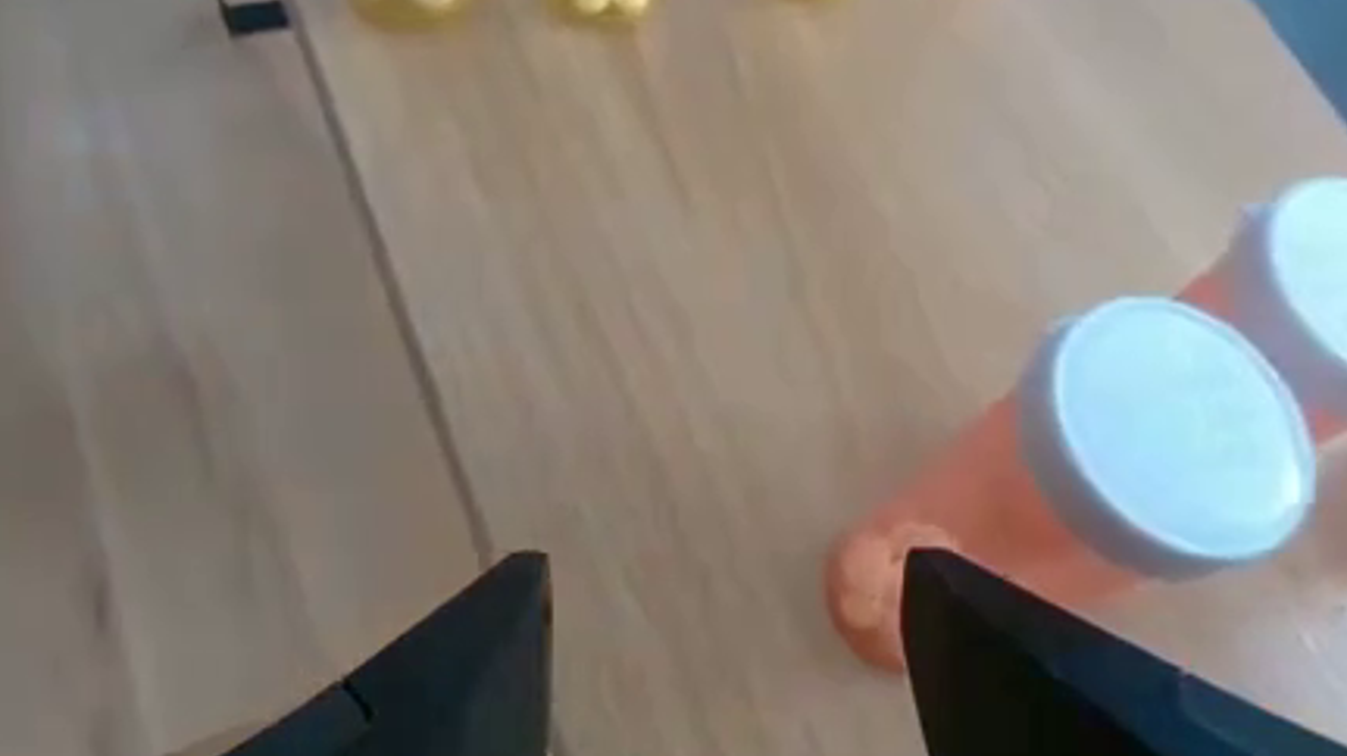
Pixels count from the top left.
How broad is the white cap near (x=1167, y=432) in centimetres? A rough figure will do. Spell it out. three centimetres
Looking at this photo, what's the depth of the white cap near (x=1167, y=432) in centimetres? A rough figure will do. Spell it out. nine centimetres
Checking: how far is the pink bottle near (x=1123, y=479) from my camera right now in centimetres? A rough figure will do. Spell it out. nine centimetres
